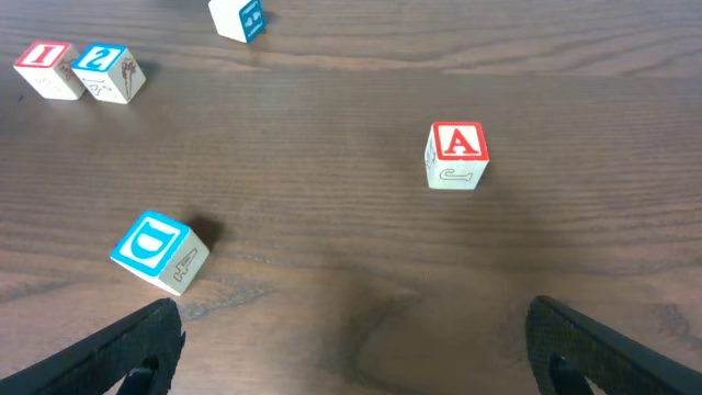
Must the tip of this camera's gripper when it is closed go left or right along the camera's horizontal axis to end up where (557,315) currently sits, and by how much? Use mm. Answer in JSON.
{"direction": "right", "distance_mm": 50}

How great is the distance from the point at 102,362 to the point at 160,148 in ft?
0.688

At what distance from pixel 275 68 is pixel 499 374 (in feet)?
0.853

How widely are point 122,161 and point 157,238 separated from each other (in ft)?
0.321

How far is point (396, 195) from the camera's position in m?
0.224

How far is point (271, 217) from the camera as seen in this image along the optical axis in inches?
8.53

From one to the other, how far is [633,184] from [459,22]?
19.4 cm

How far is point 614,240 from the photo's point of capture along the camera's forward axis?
8.07 inches

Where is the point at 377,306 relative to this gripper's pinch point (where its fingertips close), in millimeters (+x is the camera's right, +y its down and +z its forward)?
(16, 24, 93)

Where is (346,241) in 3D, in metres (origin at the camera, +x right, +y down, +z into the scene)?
(-0.001, 0.027, 0.208)

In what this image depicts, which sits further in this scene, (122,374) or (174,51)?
(174,51)

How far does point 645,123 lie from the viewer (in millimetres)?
251

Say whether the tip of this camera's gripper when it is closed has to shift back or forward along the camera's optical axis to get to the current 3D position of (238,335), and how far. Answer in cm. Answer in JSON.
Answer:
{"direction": "forward", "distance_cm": 8.7}

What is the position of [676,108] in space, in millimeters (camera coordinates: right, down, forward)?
(240, -64, 258)

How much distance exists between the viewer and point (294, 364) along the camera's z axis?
0.174 m

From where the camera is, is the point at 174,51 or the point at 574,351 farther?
the point at 174,51

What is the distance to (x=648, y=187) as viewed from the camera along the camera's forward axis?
224 mm

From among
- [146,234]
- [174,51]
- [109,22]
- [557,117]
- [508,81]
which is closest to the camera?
[146,234]

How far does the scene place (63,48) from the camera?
0.259 meters

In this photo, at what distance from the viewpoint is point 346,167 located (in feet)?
0.773

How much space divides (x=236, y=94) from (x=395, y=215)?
157 mm

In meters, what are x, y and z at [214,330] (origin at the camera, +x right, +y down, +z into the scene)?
(-0.069, 0.070, 0.183)

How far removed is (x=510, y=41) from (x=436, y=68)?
7.6cm

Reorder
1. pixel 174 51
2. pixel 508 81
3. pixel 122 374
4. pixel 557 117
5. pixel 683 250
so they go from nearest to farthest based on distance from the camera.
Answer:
1. pixel 122 374
2. pixel 683 250
3. pixel 557 117
4. pixel 508 81
5. pixel 174 51

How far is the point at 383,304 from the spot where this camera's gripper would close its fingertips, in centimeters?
9.8

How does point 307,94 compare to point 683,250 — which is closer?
point 683,250

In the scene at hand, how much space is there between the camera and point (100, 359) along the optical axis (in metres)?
0.066
